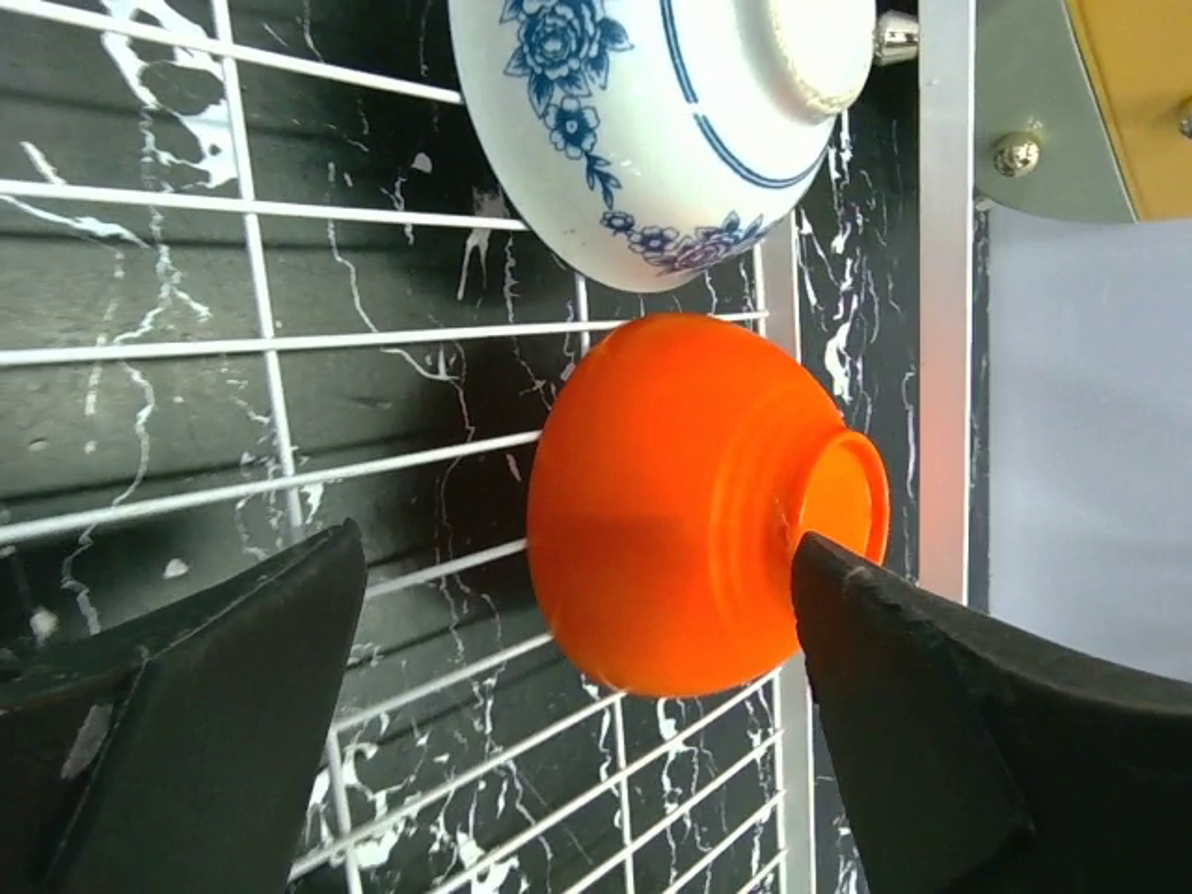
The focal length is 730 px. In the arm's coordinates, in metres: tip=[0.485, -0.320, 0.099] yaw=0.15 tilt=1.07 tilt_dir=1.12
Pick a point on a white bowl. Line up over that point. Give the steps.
White bowl: at (656, 131)
Spot straight below the gripper: (375, 507)
Offset right in the picture ≈ 0.020 m
Offset up in the picture ≈ 0.087 m
Picture right, in the arm's axes = (cos(yaw), sin(yaw)) = (cos(0.15), sin(0.15)) = (0.989, 0.149)
Picture up, in the arm's axes = (-sin(yaw), cos(yaw)) = (-0.149, 0.989)
Move = offset right · picture right + offset up · picture up = 0.020 · (0.989, 0.149) + 0.087 · (-0.149, 0.989) = (0.007, 0.089) m
New position = tip + move = (0.485, -0.320) + (0.007, 0.089) = (0.492, -0.231) m
Length of the move = √(0.007² + 0.089²) = 0.089 m
Lined up before moving (within 0.02 m)? 0.089 ≥ 0.02, so no
